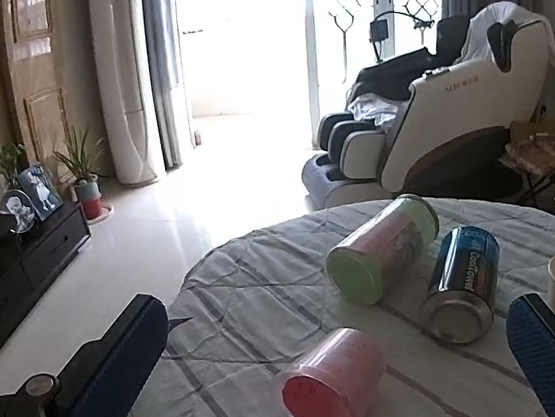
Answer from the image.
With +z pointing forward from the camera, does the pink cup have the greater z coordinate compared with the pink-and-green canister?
no
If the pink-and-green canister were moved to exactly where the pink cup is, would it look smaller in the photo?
no
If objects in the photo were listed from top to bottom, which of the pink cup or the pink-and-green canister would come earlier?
the pink-and-green canister
